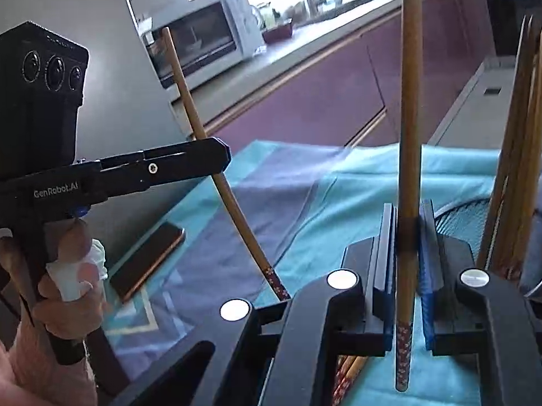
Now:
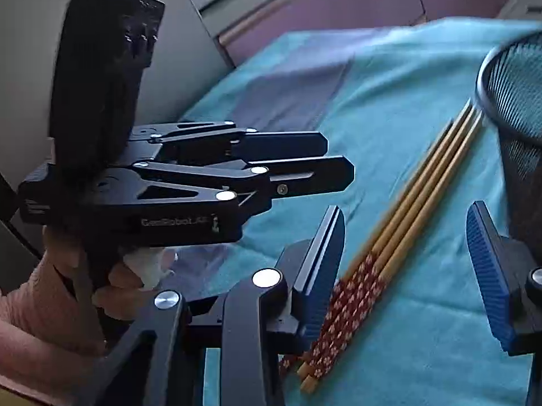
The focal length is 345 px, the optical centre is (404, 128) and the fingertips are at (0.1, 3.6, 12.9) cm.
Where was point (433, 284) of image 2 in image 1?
[388, 379]
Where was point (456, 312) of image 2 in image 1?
[406, 398]
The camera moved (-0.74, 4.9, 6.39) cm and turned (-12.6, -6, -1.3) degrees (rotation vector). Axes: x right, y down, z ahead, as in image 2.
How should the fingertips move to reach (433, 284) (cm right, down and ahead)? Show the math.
In image 1: (388, 379)
Lens distortion: too large to triangulate
Depth ≈ 17.5 cm
Right of the camera ≈ 1.6 cm
Down from the camera ≈ 8.5 cm
Offset = (right, down, depth) - fingertips = (1.6, 8.5, 17.5) - (0.1, 3.6, 12.9) = (1.5, 4.9, 4.6) cm
Is that point where the fingertips would close? no
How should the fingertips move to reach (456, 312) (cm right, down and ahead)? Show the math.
In image 1: (406, 398)
Lens distortion: too large to triangulate
Depth ≈ 15.9 cm
Right of the camera ≈ 2.7 cm
Down from the camera ≈ 9.5 cm
Offset = (right, down, depth) - fingertips = (2.7, 9.5, 15.9) - (0.1, 3.6, 12.9) = (2.6, 5.9, 3.0) cm
Is that point where the fingertips would close? no
